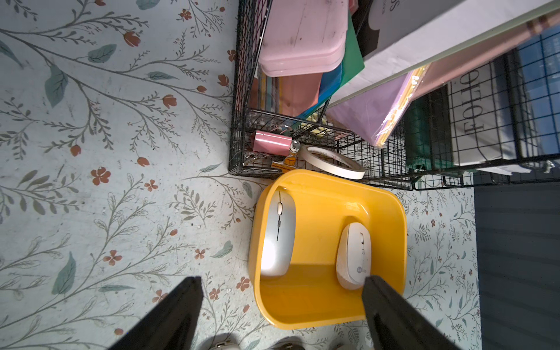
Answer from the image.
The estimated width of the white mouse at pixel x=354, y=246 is 0.057 m.
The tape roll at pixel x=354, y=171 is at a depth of 0.243 m.
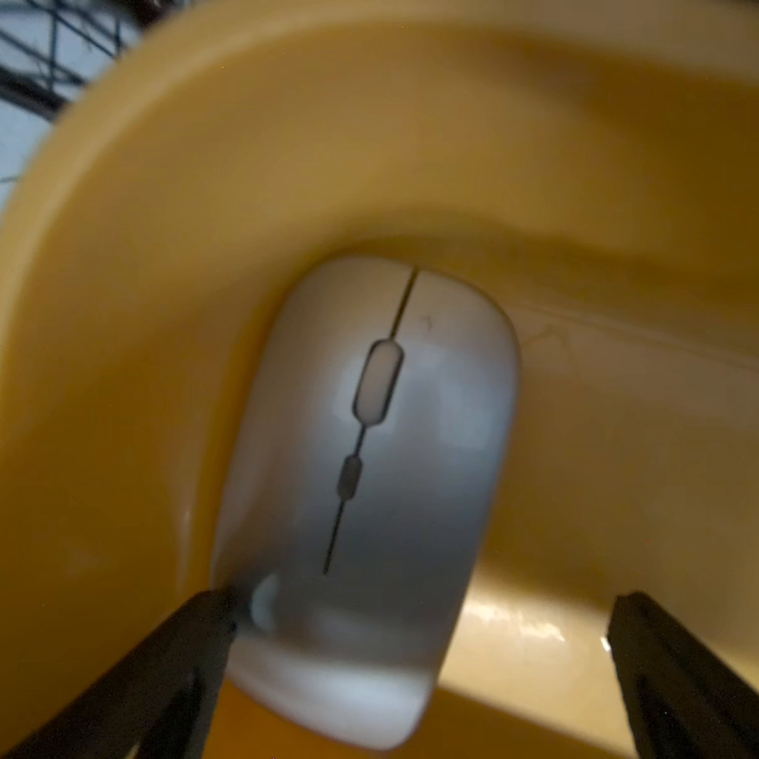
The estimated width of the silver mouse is 0.054 m.
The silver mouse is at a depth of 0.082 m.
